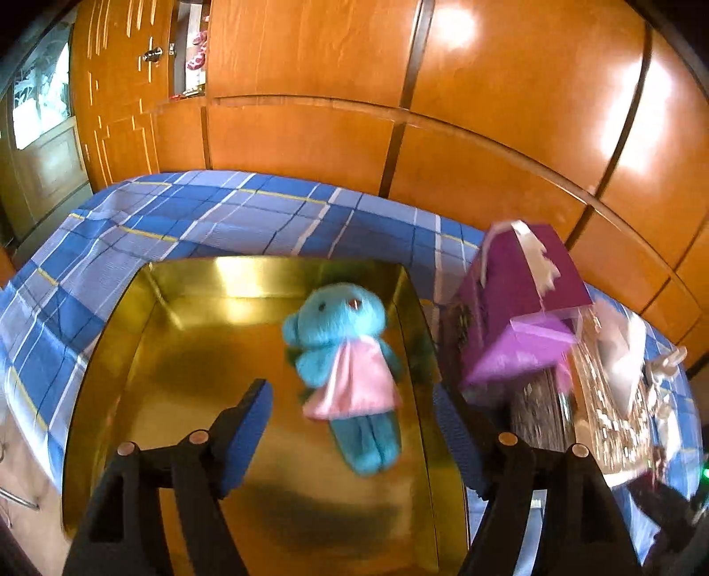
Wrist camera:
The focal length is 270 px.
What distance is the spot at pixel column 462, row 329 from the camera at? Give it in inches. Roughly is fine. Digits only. 8
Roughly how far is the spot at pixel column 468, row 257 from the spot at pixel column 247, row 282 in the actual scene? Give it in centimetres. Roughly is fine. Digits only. 30
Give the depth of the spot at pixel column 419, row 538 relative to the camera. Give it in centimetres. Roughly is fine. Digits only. 14
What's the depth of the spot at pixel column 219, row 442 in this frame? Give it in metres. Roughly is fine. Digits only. 0.07
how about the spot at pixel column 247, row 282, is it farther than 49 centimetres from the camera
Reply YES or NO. NO.
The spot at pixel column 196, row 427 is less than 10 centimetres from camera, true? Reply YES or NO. NO.
